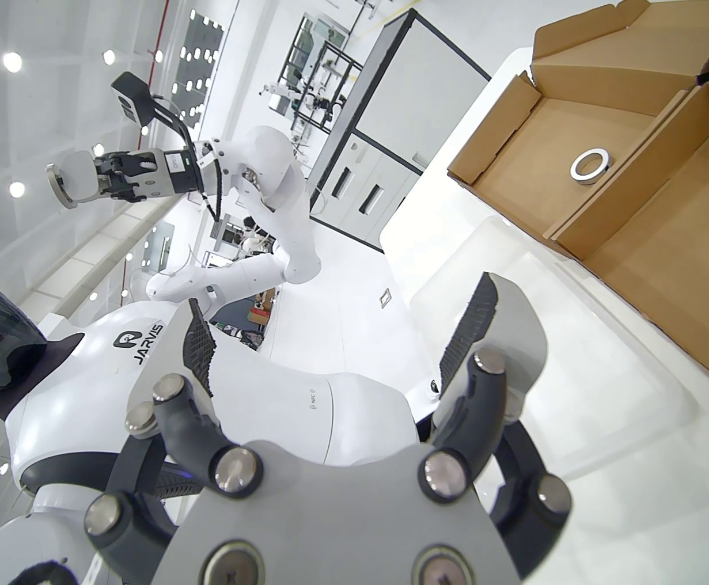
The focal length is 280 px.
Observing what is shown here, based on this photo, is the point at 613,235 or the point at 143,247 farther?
the point at 143,247

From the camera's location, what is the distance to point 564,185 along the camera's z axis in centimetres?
41.4

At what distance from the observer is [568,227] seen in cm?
32.4

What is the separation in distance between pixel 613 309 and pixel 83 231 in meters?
6.827

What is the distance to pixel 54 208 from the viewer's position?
383.5 centimetres

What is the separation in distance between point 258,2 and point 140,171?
249.23 inches

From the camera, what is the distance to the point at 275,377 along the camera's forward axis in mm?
495

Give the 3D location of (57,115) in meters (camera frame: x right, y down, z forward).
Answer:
(-4.150, -2.477, 3.301)

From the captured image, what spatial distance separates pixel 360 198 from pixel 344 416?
75.7cm

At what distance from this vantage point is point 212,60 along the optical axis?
471.2cm

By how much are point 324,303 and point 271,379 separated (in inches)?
127.40

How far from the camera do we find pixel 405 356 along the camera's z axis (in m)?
1.888

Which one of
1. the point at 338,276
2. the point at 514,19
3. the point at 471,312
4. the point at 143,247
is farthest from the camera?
the point at 143,247

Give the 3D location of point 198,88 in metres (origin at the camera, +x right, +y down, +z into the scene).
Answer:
(-3.070, -3.977, 4.973)

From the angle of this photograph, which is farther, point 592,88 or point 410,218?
point 410,218

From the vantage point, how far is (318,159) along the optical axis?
43.10 inches

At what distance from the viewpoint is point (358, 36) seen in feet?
14.003
